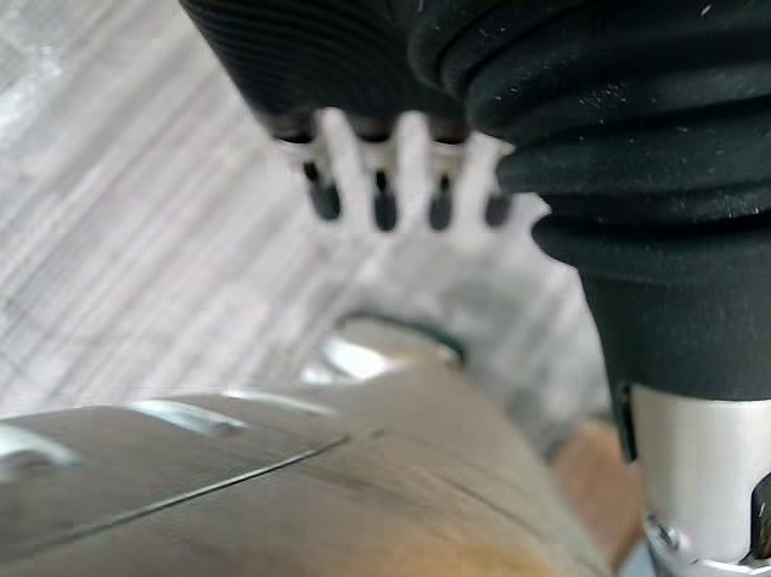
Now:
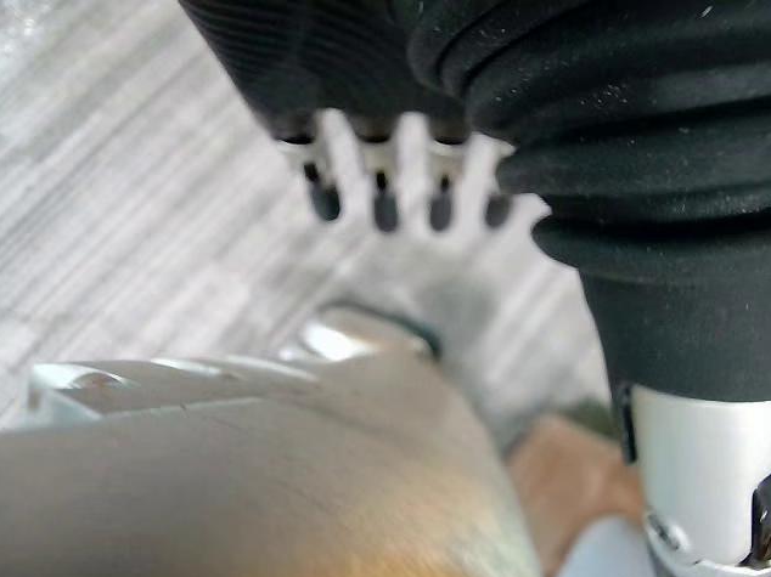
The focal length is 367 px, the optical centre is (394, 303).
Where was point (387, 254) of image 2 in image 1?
[402, 259]
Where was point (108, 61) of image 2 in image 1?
[123, 95]
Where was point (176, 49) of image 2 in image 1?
[185, 77]
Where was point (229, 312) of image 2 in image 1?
[250, 330]
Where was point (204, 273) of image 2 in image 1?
[224, 293]
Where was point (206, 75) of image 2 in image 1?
[216, 100]
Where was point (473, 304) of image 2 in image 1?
[496, 305]
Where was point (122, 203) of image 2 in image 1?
[143, 230]
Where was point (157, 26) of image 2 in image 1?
[166, 57]
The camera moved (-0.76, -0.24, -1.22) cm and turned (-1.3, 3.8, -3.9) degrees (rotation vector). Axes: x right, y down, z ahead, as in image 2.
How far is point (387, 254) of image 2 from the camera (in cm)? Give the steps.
Same point in image 1: (402, 259)
Lens distortion: small
Without the rotation = (402, 259) rotated by (1.3, -3.8, 3.9) degrees = (381, 250)
Parallax in x = 381 − 387 = -6 px, too small to triangulate
Depth ≈ 55.5 cm
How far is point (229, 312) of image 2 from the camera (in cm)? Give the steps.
Same point in image 1: (250, 330)
Lens distortion: small
Without the rotation = (250, 330) rotated by (1.3, -3.8, 3.9) degrees = (220, 311)
Parallax in x = 220 − 229 = -9 px, too small to triangulate
Depth ≈ 51.8 cm
